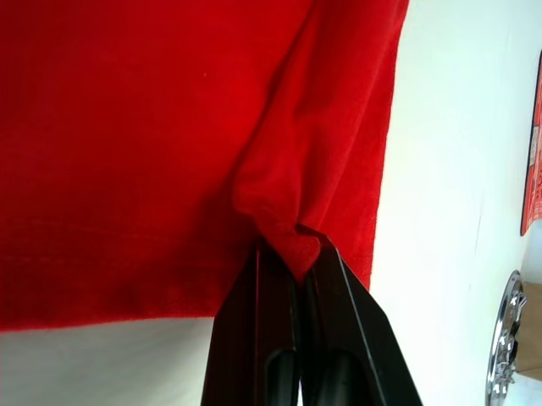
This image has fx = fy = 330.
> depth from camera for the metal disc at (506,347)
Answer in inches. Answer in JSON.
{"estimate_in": 16.9}
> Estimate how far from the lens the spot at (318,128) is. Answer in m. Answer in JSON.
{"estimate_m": 0.098}
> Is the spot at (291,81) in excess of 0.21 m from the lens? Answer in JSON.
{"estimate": false}
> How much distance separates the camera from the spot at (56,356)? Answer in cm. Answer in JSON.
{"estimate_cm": 6.7}
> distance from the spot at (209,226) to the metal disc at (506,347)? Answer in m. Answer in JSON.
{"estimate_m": 0.511}
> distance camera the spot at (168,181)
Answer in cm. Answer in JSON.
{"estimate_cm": 7.5}
